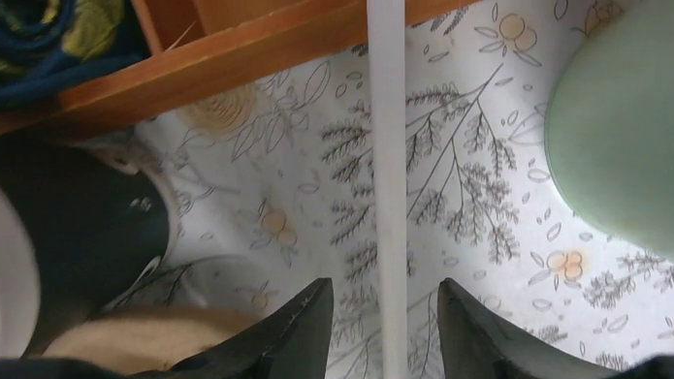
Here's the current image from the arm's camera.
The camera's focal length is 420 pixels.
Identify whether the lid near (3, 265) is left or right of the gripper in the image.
Left, I think.
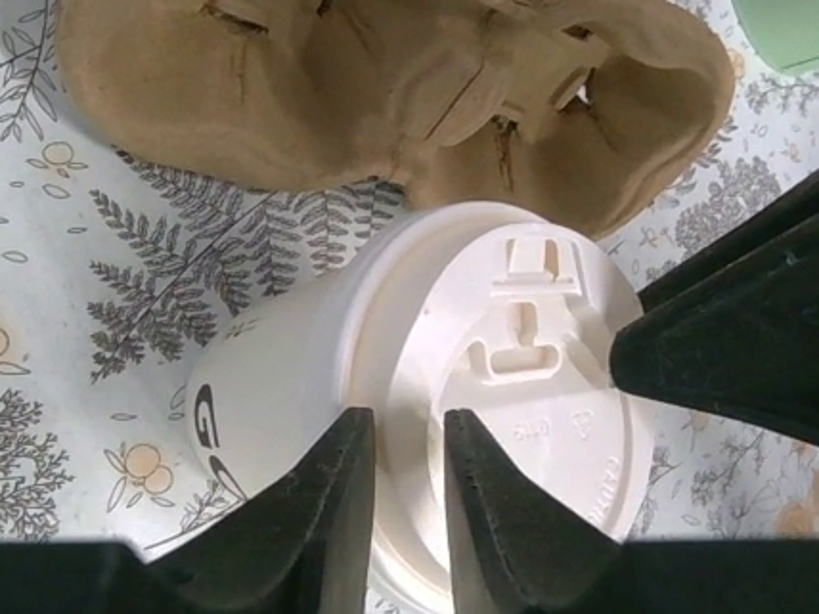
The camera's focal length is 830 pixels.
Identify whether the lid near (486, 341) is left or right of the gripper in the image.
Right, I think.
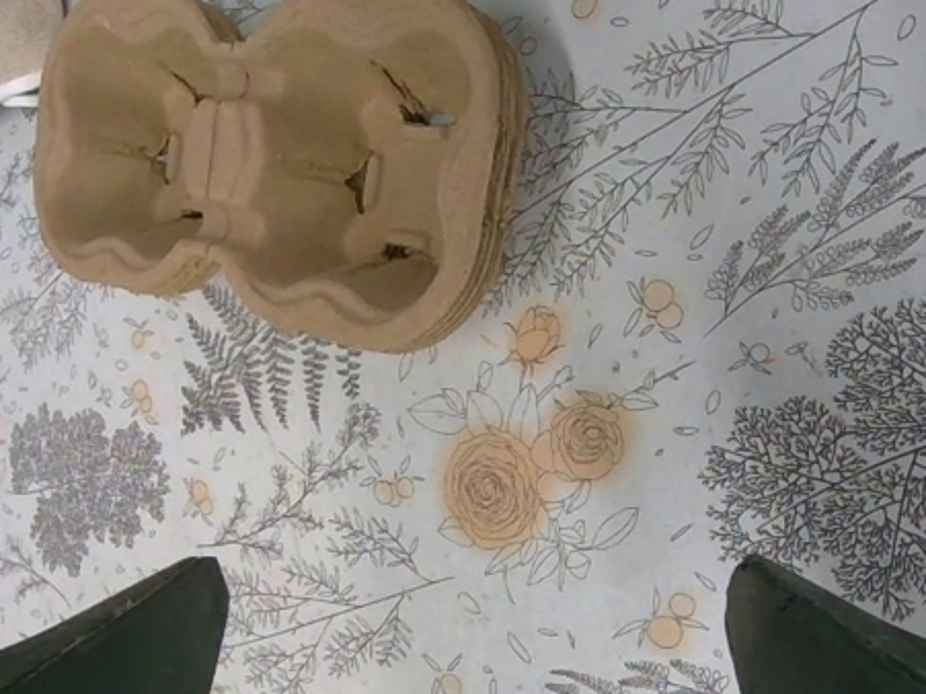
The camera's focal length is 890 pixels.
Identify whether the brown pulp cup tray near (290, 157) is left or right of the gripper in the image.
Left, I think.
